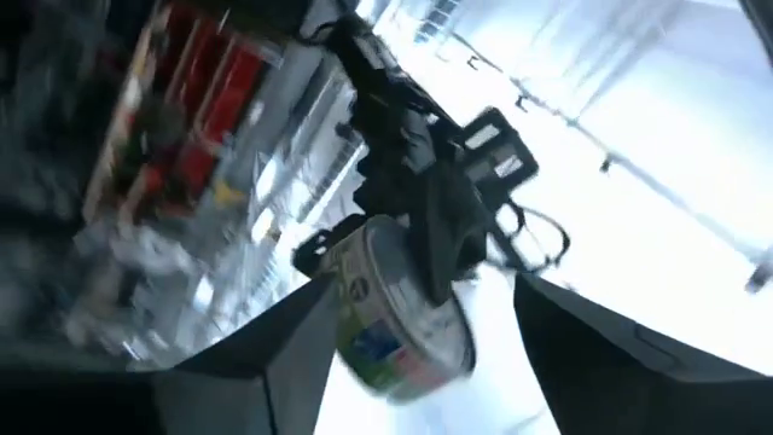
<question>Check the distance from my fingertips to the green-labelled tuna can at (406, 348). Roughly is fine.</question>
<answer>9 centimetres.</answer>
